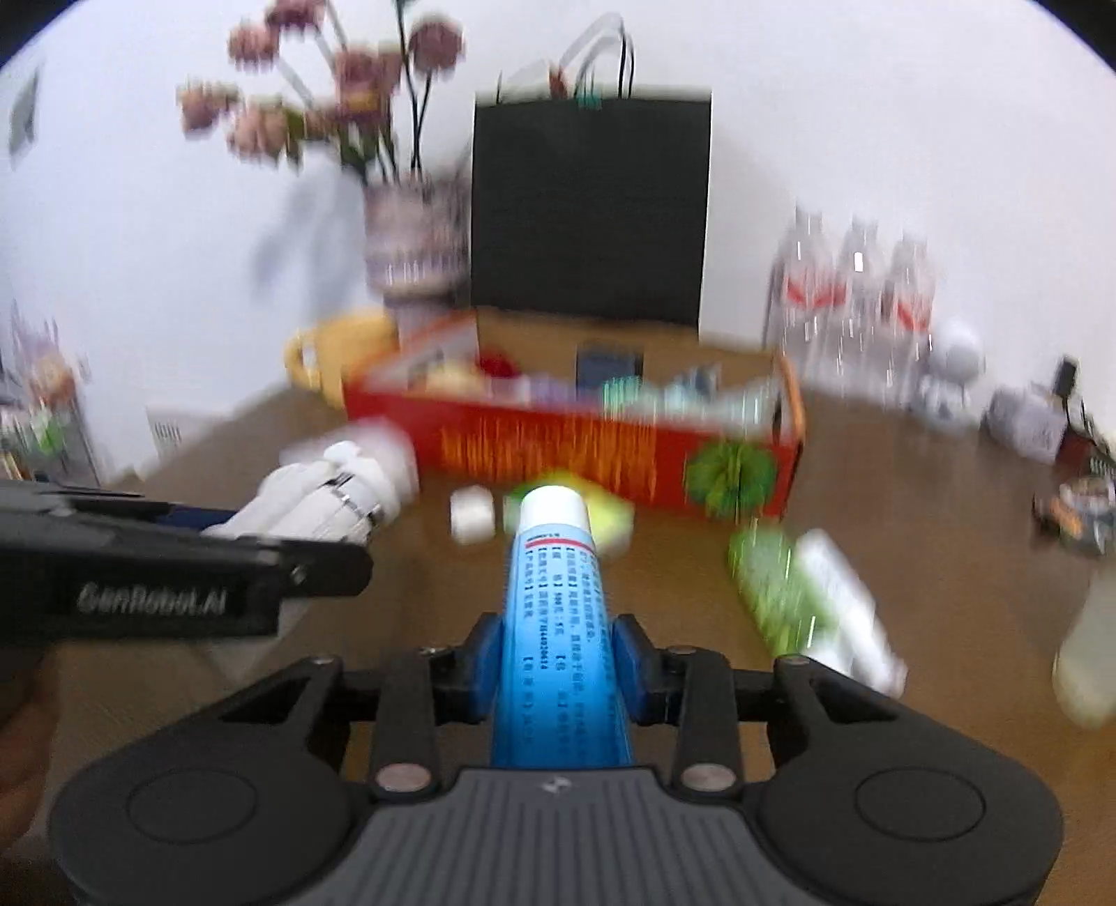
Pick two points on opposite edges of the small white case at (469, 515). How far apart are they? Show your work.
Actual size ≈ 2.9 cm
Edge pixels: (450, 515), (495, 515)
Apparent size = 495 - 450 = 45 px
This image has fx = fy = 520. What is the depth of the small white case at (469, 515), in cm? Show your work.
Depth = focal length × actual size / apparent size = 520 × 2.9 / 45 = 33.5 cm
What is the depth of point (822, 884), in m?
0.035
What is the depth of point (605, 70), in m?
0.452
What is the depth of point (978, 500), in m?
0.367
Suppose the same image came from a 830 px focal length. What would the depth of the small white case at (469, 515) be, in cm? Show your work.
Depth = focal length × actual size / apparent size = 830 × 2.9 / 45 = 53.5 cm
